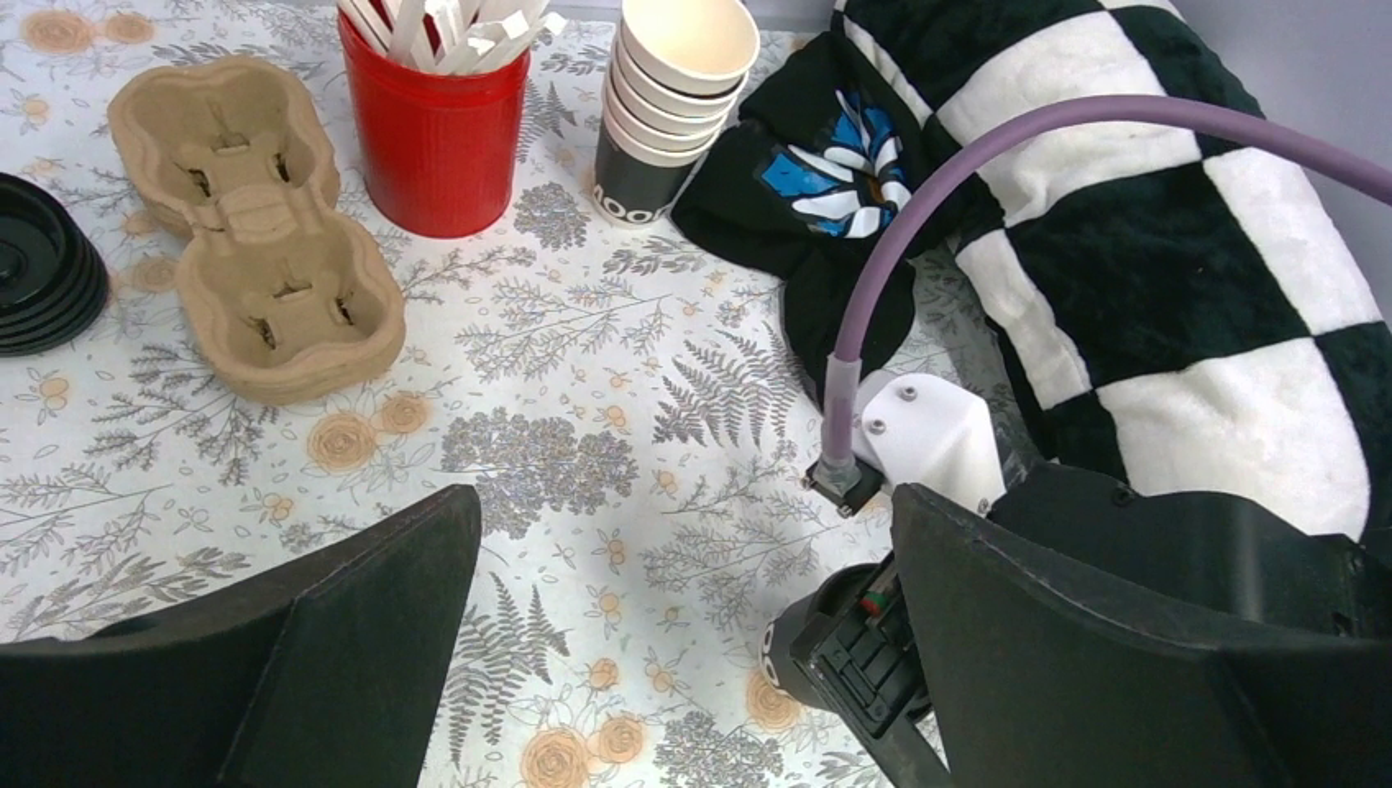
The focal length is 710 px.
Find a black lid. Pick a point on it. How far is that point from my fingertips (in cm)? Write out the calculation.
Where the fingertips would meet: at (689, 490), depth ≈ 14.9 cm
Black lid: at (54, 286), depth ≈ 37.2 cm
Forward = object depth - fingertip depth = 37.2 - 14.9 = 22.3 cm
Right of the fingertips ≈ -34.1 cm
Down from the fingertips ≈ -8.0 cm
Total distance = sqrt(forward^2 + right^2 + down^2) = sqrt(22.3^2 + (-34.1)^2 + (-8.0)^2) = 41.5 cm
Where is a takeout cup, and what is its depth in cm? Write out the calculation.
Position in the image: (688, 36)
Edge pixels: (627, 48), (759, 48)
Size in the image = 759 - 627 = 132 px
Physical size ≈ 8.2 cm
Depth = focal length * physical size / size in the image = 710 * 8.2 / 132 = 44.1 cm
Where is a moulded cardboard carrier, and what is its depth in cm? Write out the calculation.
Position in the image: (283, 279)
Edge pixels: (181, 259), (339, 190)
Size in the image = sqrt((339 - 181)^2 + (259 - 190)^2) = 172 px
Physical size ≈ 10.0 cm
Depth = focal length * physical size / size in the image = 710 * 10.0 / 172 = 41.3 cm
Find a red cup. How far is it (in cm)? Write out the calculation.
Position in the image: (437, 122)
Edge pixels: (357, 121), (516, 143)
Size in the image = sqrt((516 - 357)^2 + (143 - 121)^2) = 161 px
Physical size ≈ 9.7 cm
Depth = focal length * physical size / size in the image = 710 * 9.7 / 161 = 42.8 cm
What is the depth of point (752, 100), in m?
0.610
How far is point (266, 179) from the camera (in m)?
0.453
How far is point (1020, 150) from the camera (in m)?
0.546
